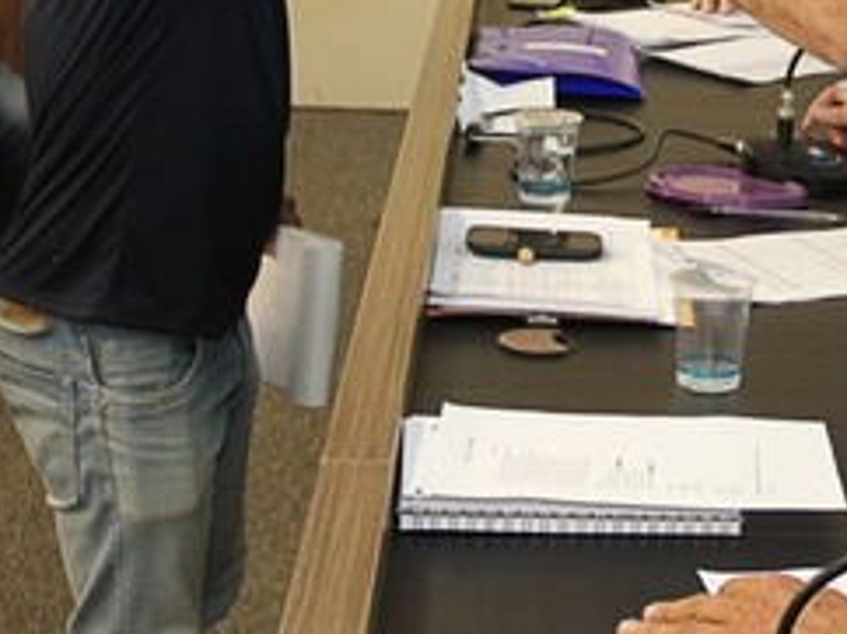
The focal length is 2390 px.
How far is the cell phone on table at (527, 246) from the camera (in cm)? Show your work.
Edges: (465, 240), (604, 249)
Real size: about 14.8 cm
Size in pixels = sqrt((604 - 465)^2 + (249 - 240)^2) = 139 px
Depth = focal length * real size / size in pixels = 2390 * 14.8 / 139 = 254.5 cm
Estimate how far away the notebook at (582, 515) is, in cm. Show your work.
Edges: (395, 500), (742, 515)
Real size: about 27.2 cm
Size in pixels = sqrt((742 - 395)^2 + (515 - 500)^2) = 347 px
Depth = focal length * real size / size in pixels = 2390 * 27.2 / 347 = 187.3 cm
